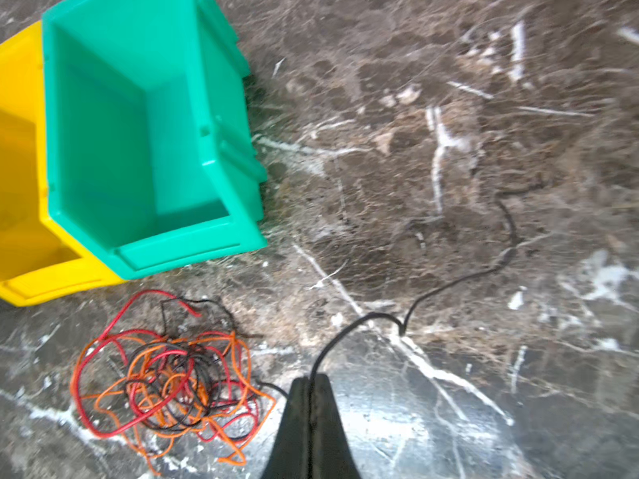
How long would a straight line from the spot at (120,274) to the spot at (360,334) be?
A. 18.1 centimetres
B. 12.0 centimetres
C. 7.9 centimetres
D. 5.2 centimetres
A
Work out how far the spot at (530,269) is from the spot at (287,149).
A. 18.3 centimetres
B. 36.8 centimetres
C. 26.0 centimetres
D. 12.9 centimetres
A
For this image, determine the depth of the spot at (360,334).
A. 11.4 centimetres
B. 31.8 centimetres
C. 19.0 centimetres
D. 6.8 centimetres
C
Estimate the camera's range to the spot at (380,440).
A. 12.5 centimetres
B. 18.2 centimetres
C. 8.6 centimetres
B
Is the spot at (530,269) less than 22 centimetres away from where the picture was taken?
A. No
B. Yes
B
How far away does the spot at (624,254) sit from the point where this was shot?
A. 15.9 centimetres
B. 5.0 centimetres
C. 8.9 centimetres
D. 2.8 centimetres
A
